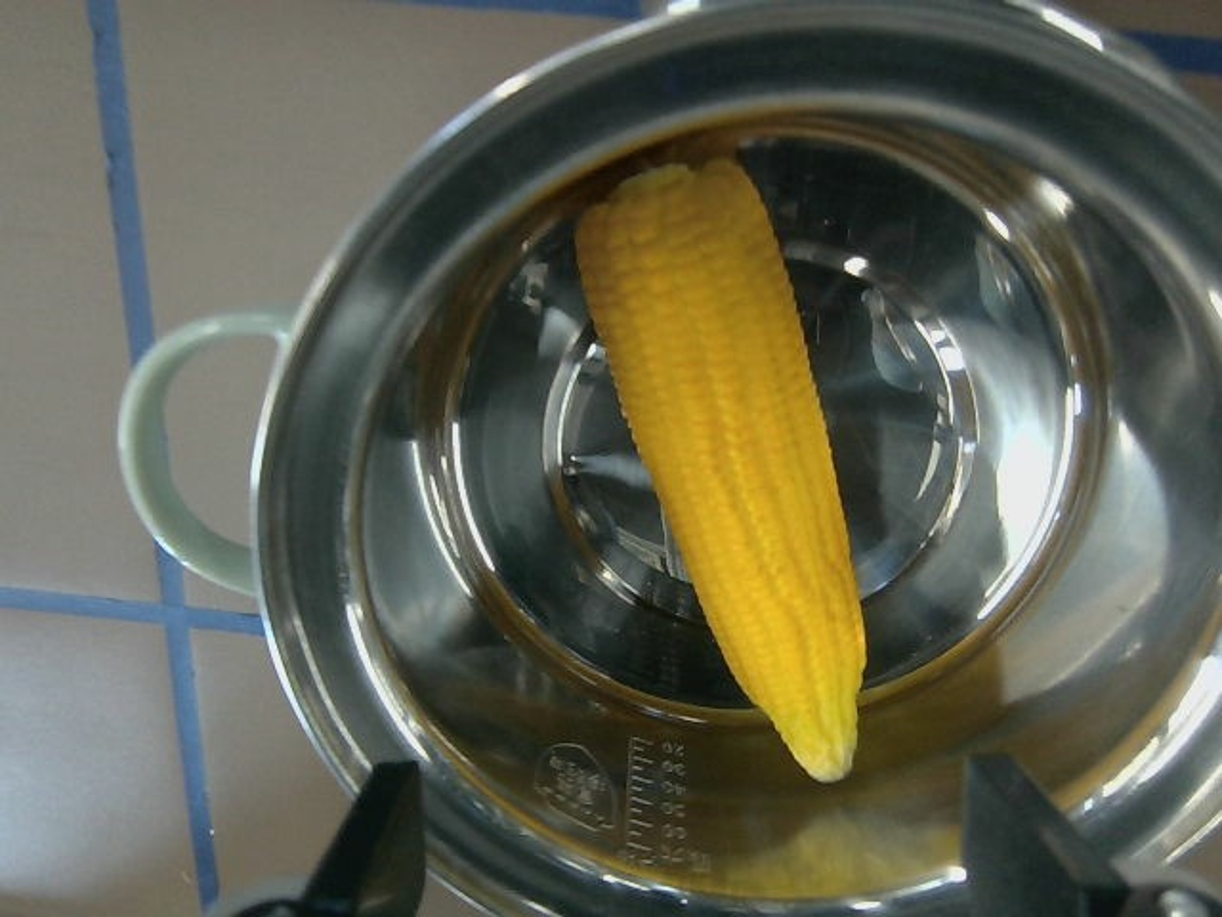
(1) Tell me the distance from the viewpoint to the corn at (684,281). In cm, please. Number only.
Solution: 20.5
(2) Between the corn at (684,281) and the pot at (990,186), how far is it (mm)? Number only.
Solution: 84
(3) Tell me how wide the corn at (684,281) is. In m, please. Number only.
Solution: 0.047
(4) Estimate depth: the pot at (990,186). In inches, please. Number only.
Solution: 8.7
